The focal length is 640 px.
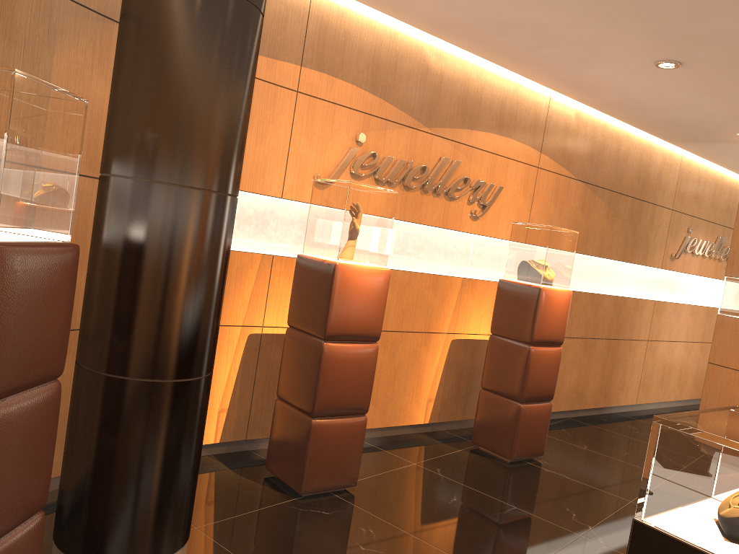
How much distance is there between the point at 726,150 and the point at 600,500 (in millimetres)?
4750

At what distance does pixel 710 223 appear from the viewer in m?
8.68

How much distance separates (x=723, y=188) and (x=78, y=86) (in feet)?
27.6

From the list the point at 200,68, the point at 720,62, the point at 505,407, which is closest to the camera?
the point at 200,68

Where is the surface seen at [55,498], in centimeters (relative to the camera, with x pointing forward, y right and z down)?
(351, -172, 121)

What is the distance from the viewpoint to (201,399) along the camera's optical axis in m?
2.95

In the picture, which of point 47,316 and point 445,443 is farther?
point 445,443

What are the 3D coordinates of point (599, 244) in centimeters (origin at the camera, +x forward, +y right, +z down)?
(707, 254, -36)

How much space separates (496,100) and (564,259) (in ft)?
5.07

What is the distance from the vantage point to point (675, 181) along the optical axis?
7.92m

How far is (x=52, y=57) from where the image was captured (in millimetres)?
3083

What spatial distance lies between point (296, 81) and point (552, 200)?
314 centimetres

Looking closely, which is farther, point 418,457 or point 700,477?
point 418,457

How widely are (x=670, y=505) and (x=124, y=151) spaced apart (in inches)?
97.3

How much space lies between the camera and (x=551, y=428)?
6704mm

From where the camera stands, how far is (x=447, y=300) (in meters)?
5.68

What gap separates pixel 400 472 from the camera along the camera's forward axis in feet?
15.5

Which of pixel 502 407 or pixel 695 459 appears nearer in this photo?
pixel 695 459

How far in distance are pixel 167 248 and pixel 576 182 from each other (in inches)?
198

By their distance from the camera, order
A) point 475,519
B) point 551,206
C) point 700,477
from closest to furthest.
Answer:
point 700,477, point 475,519, point 551,206

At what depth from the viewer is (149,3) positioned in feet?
8.61

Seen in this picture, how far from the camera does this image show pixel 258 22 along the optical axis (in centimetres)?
286

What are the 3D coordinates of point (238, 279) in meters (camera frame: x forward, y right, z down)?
(4.36, -0.89, 0.02)
